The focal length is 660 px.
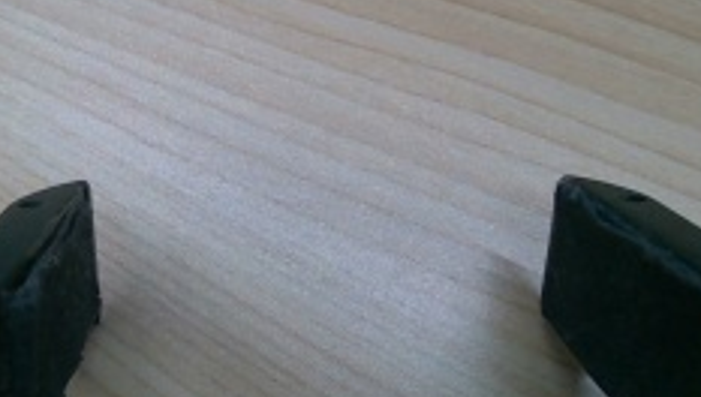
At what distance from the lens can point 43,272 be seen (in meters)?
0.07

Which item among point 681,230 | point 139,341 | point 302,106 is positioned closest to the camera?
point 681,230

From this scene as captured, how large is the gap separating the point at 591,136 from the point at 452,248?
3.6cm

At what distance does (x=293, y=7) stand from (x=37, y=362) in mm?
91

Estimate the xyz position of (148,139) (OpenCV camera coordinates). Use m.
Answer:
(-0.037, -0.011, 0.114)

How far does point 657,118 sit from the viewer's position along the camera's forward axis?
0.425 feet

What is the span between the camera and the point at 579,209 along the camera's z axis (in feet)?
0.28

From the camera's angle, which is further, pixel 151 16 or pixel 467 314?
pixel 151 16

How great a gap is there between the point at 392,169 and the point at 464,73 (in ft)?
0.09

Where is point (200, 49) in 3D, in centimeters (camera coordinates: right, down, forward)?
(-3.0, -2.9, 12.5)

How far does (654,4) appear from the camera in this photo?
0.14 metres

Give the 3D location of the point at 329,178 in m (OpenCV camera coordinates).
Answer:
(-0.004, -0.003, 0.115)

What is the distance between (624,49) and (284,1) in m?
0.07

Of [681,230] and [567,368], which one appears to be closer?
[681,230]

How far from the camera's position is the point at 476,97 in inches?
5.01

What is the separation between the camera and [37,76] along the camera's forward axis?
118mm

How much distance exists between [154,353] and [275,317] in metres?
0.02

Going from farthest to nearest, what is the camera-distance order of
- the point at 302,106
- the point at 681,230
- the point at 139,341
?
1. the point at 302,106
2. the point at 139,341
3. the point at 681,230

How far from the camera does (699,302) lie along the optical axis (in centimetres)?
6.8

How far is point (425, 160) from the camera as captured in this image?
4.69 inches

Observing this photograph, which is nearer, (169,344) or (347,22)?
(169,344)

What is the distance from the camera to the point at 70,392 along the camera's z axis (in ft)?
0.31
